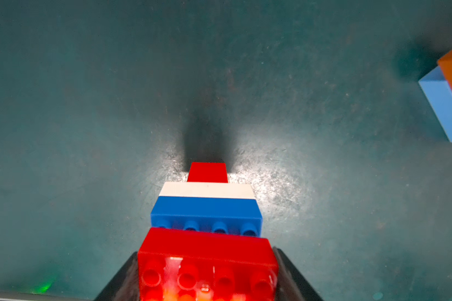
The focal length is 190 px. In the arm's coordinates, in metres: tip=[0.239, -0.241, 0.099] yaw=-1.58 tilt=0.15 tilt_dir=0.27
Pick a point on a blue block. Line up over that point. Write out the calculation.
Blue block: at (229, 216)
Spot straight below the gripper: (204, 265)
Offset right in the picture ~ 0.013 m
Offset up in the picture ~ 0.019 m
Picture right, in the arm's axes = (cos(yaw), sin(yaw)) = (cos(-1.58), sin(-1.58)) = (-0.009, -1.000)
Picture up, in the arm's axes = (-sin(yaw), cos(yaw)) = (1.000, -0.009)
Move = offset right * picture right + offset up * picture up = 0.013 * (-0.009, -1.000) + 0.019 * (1.000, -0.009) = (0.019, -0.013) m
New position = tip + move = (0.239, -0.241) + (0.019, -0.013) = (0.258, -0.254) m
Distance to move = sqrt(0.019**2 + (-0.013)**2) = 0.023 m
Lined up to begin with (within 0.02 m)? 0.023 >= 0.02, so no
